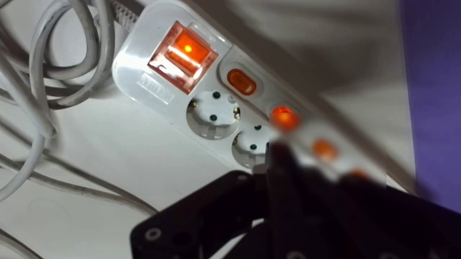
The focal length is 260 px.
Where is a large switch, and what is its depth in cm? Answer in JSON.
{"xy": [189, 51], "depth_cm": 17.0}
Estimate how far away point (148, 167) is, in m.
0.26
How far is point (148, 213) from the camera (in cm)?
28.0
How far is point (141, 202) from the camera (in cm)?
28.0
